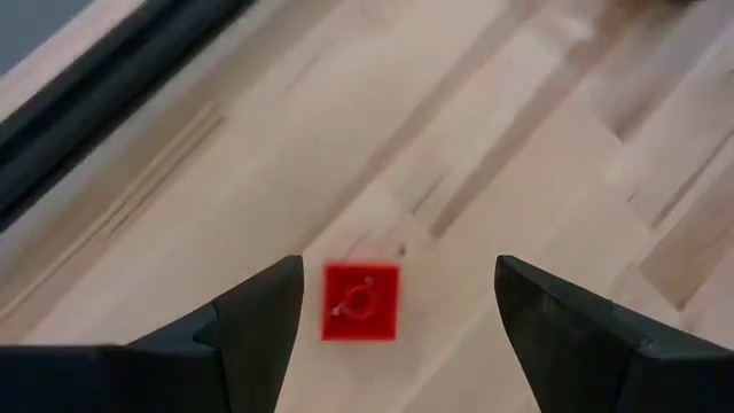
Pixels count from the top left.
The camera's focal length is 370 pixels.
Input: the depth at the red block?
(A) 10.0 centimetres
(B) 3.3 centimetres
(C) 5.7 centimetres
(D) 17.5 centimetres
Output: D
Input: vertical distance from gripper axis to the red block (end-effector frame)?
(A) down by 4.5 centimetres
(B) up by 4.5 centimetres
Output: A
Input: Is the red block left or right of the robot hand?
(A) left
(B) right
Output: A
